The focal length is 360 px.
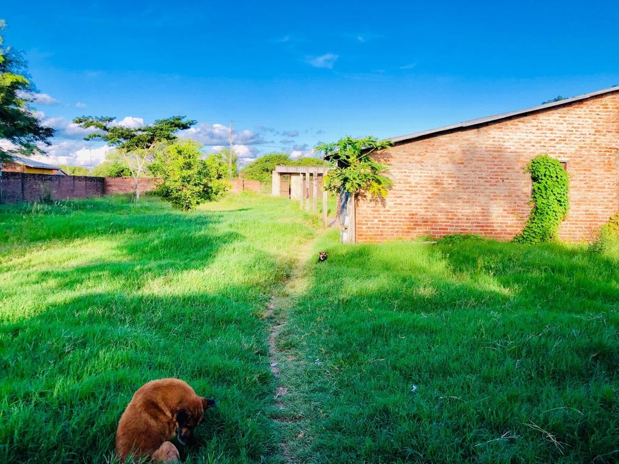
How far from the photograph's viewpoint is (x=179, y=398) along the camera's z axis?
2.46 m

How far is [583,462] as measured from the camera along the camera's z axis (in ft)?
7.80

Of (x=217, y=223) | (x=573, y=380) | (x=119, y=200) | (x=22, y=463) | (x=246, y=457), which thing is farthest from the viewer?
(x=119, y=200)

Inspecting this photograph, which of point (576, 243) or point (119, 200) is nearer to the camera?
point (576, 243)

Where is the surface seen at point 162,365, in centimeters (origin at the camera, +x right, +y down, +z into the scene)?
(-143, 130, 350)

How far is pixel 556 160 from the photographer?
1078 cm

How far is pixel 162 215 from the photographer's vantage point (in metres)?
16.0

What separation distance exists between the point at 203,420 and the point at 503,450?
7.19 feet

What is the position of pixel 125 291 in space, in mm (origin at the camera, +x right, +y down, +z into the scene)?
(-2906, 940, 5676)

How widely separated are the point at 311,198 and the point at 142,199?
12785 mm

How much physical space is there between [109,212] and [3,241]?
27.0 ft

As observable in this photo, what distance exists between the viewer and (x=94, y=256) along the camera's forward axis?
862 centimetres

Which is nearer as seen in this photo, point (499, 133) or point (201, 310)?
point (201, 310)

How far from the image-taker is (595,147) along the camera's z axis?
11.0 metres

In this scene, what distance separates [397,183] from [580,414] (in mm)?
8541

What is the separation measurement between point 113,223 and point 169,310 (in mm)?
8606

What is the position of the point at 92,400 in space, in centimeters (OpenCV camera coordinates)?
(-165, 128, 273)

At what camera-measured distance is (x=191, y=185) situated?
2219 cm

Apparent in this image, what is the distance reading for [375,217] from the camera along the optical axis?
10828 mm

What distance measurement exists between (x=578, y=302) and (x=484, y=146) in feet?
21.4

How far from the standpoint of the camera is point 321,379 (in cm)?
381

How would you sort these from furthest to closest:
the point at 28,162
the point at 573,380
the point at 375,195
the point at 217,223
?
the point at 28,162, the point at 217,223, the point at 375,195, the point at 573,380

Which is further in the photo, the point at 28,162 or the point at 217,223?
the point at 28,162
